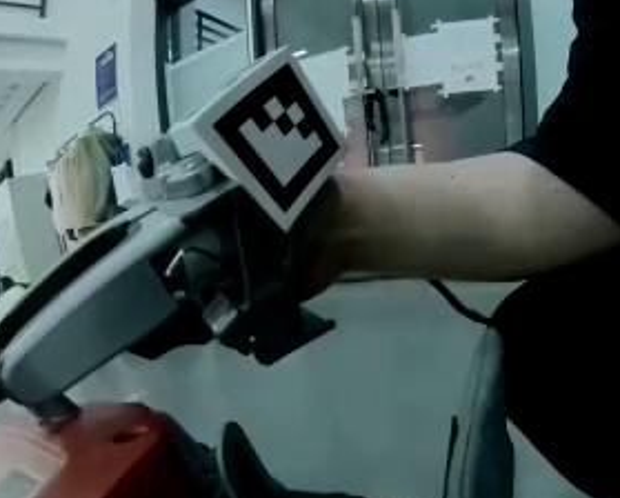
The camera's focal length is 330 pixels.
**Question:** Looking at this photo, what's the depth of pixel <430, 143>? Reply in plain English.
**Answer:** Relative to the camera, pixel <430, 143> sits at a depth of 1944 millimetres.

**Question:** how far pixel <316, 254> from pixel <305, 372>
Reply in plain English.
**Answer:** The real-world distance between pixel <316, 254> and pixel <305, 372> is approximately 989 millimetres.

**Question:** From the camera, how far is pixel <294, 405>? Reply in plain English.
**Answer:** The estimated depth of pixel <294, 405> from the camera is 939 millimetres.

**Question:** distance pixel <376, 114> and pixel <294, 405>
Reply in plain English.
**Answer:** Taking depth into account, pixel <376, 114> and pixel <294, 405> are 1729 millimetres apart.

**Question:** What is the depth value of pixel <305, 372>? Reply in plain English.
**Answer:** By my estimate, pixel <305, 372> is 1133 millimetres from the camera.

**Question:** What's the depth to pixel <316, 254>? Reply in plain English.
**Answer:** The photo places pixel <316, 254> at a depth of 231 millimetres.

**Question:** From the camera, how far is pixel <287, 147>? Reply in plain English.
**Answer:** The photo places pixel <287, 147> at a depth of 183 millimetres.

